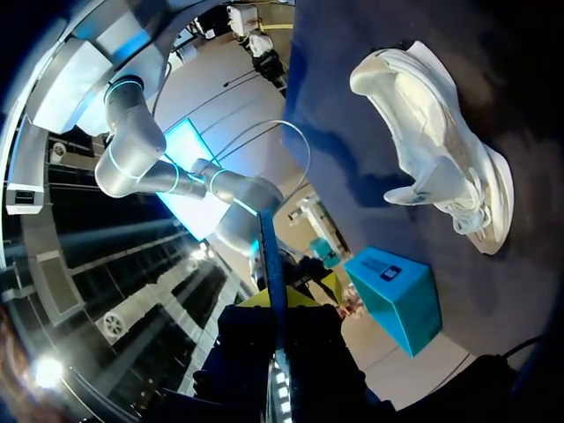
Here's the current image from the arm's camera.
Work out which of the spot at 182,305 and the spot at 293,221 is closer to the camera. the spot at 293,221
Determine whether the spot at 403,351 is positioned farther from the camera than the spot at 416,265. yep
What's the depth of the spot at 169,329 in this frame? Roughly is fine. around 11 feet
Give me the direct distance from the spot at 293,221 to the spot at 316,210. Roughly is fine. around 1 foot
Find the depth of the spot at 176,322. Roughly is fine. around 12 feet
Let me know the depth of the spot at 316,210. Roughly is fine. around 6 feet
